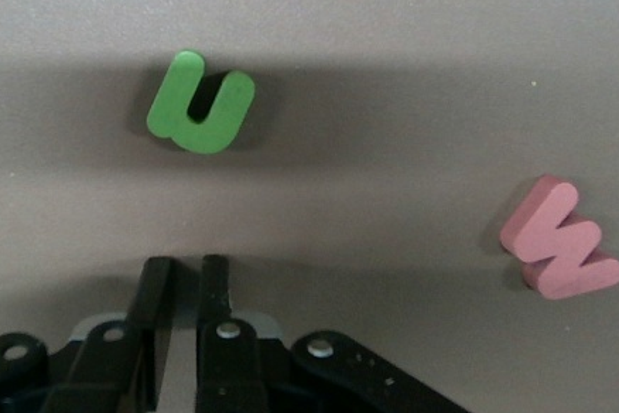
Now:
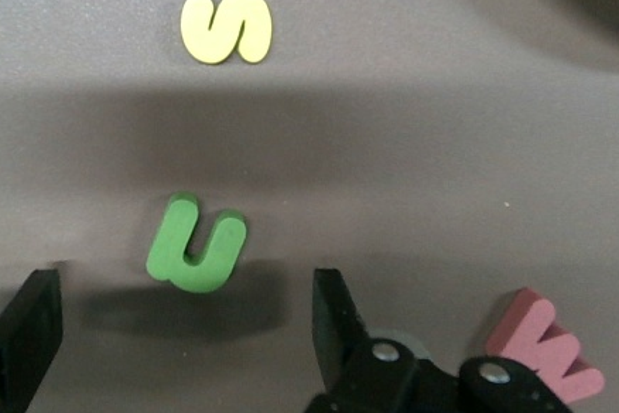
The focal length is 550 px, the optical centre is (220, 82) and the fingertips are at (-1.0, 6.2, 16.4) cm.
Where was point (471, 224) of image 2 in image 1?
[494, 103]
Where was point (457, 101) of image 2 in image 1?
out of view
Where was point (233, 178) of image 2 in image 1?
[243, 38]
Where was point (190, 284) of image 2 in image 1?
[193, 144]
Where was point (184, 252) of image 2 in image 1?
[187, 110]
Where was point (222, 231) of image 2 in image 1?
[229, 89]
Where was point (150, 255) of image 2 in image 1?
[151, 111]
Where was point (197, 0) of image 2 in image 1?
out of view
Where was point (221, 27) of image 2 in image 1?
out of view
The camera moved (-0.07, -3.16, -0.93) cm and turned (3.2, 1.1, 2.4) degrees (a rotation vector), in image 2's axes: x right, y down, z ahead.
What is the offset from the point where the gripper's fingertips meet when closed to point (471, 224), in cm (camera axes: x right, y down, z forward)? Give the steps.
Match in image 1: (494, 103)
Lens distortion: small
With the camera's turn undone = (494, 103) rotated by (-3.2, -1.1, -2.4) degrees = (483, 122)
Disparity in y = 122 - 224 = -102 px
Pixels from centre = 122 - 82 = 40 px
Depth = (focal length × move down - pixels from centre × move ahead) / disparity = (550 × (-3.16) - 40 × (-0.93)) / (-102) = (-1738 - (-37.2)) / (-102) = -1700.8 / (-102) = 16.7 cm
Right of the camera = (x - centre x) × depth / focal length = (471 - 220) × 16.7 / 550 = 7.6 cm
Down from the camera = (y - centre y) × depth / focal length = (224 - 82) × 16.7 / 550 = 4.3 cm
From the fingertips = (right, down, depth) - fingertips = (7.6, 4.3, 16.7) - (-1.0, 6.2, 16.4) = (8.6, -1.9, 0.3) cm
If I closed now, would that point be between the fingertips? no
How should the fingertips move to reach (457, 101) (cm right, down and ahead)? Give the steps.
Match in image 1: out of view, so can't triangulate
Estimated depth ≈ 16.1 cm
Right of the camera = (x - centre x) × depth / focal length = (457 - 220) × 16.1 / 550 = 6.9 cm
Down from the camera = (y - centre y) × depth / focal length = (101 - 82) × 16.1 / 550 = 0.6 cm
From the fingertips = (right, down, depth) - fingertips = (6.9, 0.6, 16.1) - (-1.0, 6.2, 16.4) = (7.9, -5.6, -0.3) cm
If I closed now, would that point be between the fingertips? no
